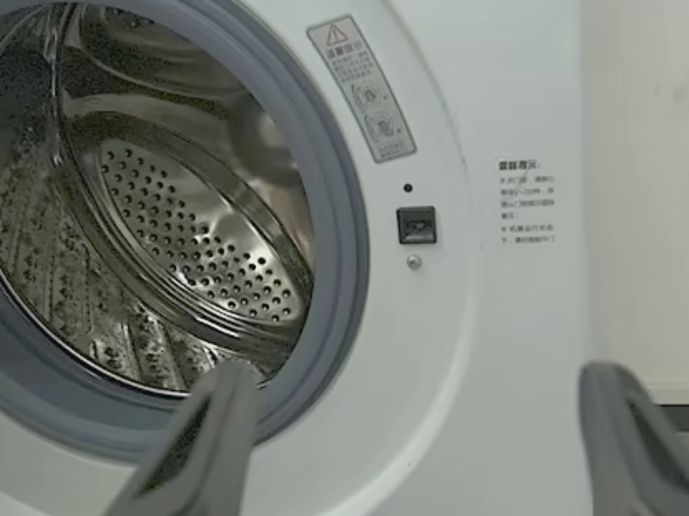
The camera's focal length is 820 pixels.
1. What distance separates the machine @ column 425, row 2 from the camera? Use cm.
41.6 cm.
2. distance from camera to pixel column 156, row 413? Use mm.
596 mm.
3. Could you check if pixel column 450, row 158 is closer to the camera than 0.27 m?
No.
